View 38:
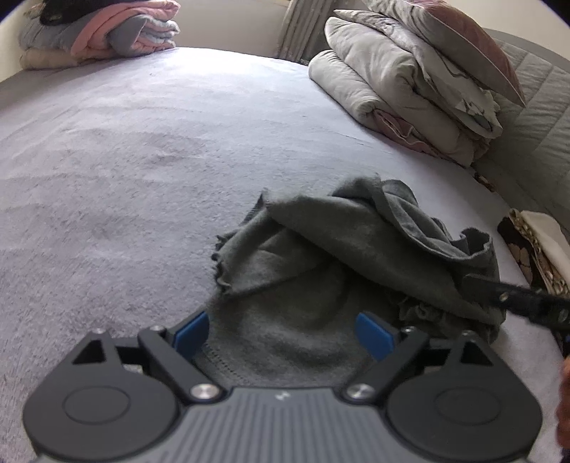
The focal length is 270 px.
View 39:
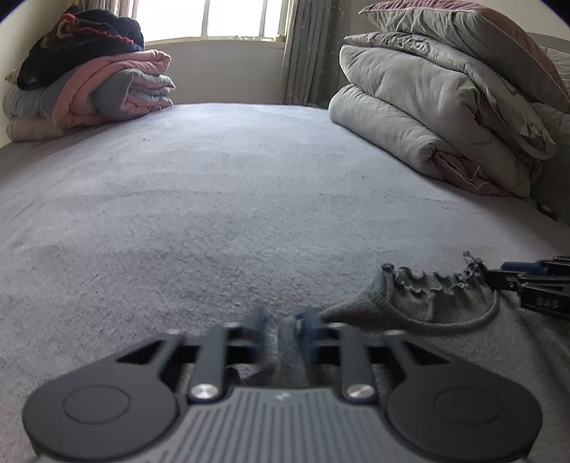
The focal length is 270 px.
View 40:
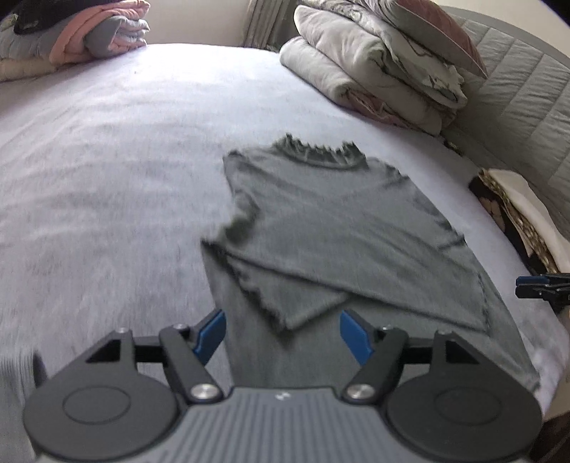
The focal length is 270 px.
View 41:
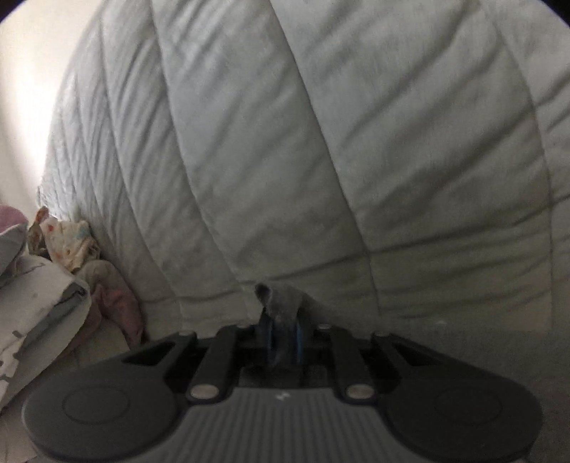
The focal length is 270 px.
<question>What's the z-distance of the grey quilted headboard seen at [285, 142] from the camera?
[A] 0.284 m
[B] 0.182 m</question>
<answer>[B]</answer>
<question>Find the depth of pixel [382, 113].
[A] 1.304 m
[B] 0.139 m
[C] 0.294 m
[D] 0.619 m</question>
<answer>[B]</answer>
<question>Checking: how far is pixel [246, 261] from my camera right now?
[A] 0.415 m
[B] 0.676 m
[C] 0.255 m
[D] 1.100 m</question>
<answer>[C]</answer>
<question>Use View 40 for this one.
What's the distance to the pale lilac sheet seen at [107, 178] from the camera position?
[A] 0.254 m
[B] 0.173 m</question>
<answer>[A]</answer>
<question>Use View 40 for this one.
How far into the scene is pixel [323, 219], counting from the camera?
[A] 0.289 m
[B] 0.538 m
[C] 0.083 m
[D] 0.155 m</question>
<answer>[A]</answer>
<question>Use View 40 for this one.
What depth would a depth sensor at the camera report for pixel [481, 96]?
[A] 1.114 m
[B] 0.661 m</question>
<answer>[B]</answer>
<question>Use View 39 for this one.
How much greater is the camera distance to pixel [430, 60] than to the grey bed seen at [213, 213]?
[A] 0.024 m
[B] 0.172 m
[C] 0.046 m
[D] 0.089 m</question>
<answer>[B]</answer>
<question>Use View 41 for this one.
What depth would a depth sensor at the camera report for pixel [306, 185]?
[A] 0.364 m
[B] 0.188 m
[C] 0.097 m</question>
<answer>[B]</answer>
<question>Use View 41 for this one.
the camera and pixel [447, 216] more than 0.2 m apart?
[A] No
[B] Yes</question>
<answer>[A]</answer>
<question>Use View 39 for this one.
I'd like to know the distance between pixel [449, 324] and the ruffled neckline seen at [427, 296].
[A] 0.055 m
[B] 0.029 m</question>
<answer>[B]</answer>
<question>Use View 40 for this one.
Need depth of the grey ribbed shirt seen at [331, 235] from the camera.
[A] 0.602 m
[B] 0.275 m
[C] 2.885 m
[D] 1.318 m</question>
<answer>[B]</answer>
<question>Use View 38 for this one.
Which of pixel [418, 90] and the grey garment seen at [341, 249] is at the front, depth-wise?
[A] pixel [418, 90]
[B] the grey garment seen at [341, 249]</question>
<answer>[B]</answer>
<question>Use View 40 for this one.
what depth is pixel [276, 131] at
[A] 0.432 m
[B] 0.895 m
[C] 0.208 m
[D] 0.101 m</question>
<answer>[A]</answer>
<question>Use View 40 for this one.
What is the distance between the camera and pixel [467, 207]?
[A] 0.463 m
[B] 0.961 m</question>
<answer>[A]</answer>
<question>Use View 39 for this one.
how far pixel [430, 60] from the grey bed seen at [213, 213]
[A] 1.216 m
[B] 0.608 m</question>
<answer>[B]</answer>
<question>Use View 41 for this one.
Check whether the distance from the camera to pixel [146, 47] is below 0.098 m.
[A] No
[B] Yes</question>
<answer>[A]</answer>
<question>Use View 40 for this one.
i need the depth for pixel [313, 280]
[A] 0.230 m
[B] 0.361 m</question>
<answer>[A]</answer>
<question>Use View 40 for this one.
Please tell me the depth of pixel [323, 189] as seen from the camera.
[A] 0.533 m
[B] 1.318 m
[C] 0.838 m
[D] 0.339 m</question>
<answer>[D]</answer>
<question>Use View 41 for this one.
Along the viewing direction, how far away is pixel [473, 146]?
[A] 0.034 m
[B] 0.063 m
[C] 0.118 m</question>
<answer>[C]</answer>
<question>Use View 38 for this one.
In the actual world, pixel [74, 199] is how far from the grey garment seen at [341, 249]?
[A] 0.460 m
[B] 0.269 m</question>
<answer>[B]</answer>
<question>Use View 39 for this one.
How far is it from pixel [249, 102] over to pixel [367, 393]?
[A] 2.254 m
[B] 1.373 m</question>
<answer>[A]</answer>
